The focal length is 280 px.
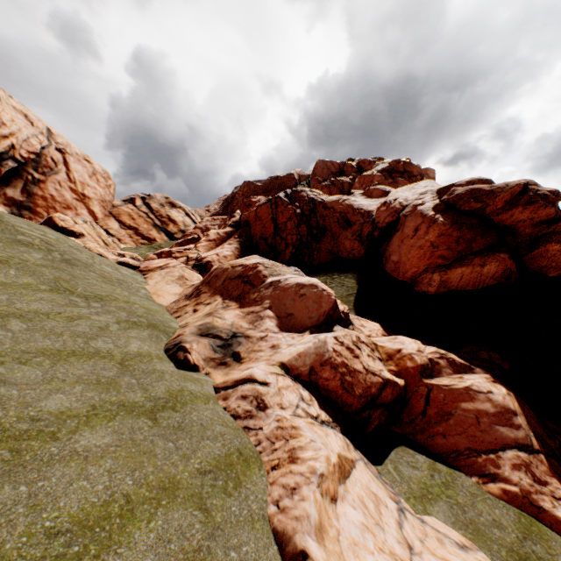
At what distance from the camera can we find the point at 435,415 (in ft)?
45.9

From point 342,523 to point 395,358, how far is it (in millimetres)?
10573

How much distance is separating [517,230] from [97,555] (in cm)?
2989

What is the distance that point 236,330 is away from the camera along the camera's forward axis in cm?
1554

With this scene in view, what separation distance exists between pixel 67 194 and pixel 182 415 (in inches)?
1929

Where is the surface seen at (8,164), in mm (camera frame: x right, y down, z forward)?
(-32839, -14013, 33844)

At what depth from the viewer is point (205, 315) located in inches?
656

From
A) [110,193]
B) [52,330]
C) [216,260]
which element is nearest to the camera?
[52,330]

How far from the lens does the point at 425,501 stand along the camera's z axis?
34.8 ft

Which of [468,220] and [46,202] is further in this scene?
[46,202]

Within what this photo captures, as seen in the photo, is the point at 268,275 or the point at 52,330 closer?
the point at 52,330

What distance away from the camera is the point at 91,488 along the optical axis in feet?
19.8

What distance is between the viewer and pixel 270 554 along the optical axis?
6.05 meters

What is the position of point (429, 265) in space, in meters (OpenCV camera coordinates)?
(13.08, -1.35, 24.70)

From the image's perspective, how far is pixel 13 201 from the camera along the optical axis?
37.0m

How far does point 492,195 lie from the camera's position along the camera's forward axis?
76.2 ft

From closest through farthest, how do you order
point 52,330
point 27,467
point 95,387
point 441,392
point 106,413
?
point 27,467 < point 106,413 < point 95,387 < point 52,330 < point 441,392

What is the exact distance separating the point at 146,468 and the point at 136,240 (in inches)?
1992

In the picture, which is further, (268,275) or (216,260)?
(216,260)

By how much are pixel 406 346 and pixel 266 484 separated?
39.2 ft

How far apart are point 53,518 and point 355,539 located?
648 cm

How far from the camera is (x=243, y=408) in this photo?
1027 cm

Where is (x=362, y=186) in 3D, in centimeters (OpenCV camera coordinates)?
(1747, -2008, 5978)
